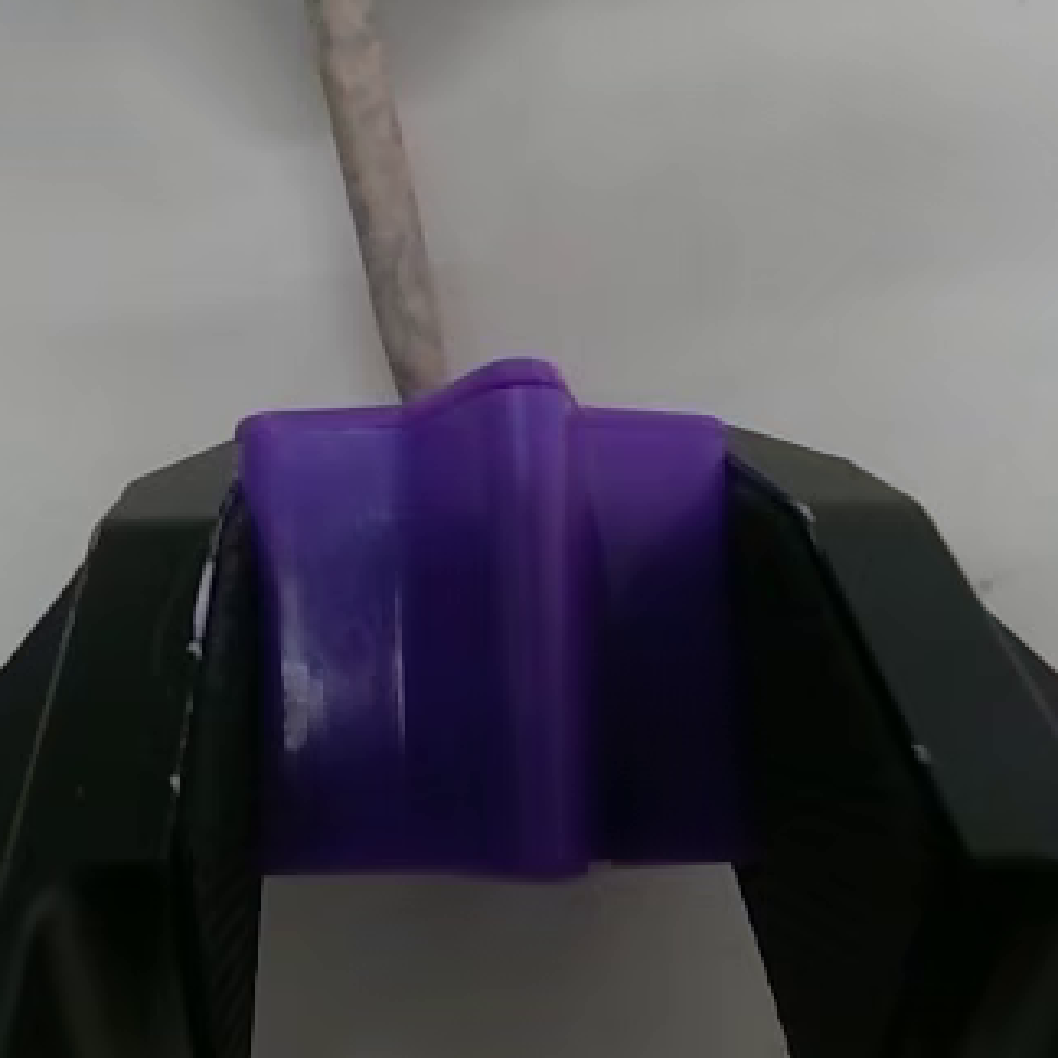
Looking at the picture, what's the actual width of the purple block seen at <497, 674>? I need it in centimetres. -> 2.8
Depth estimate for the purple block seen at <497, 674>, please. I need it in centimetres. -> 7.4
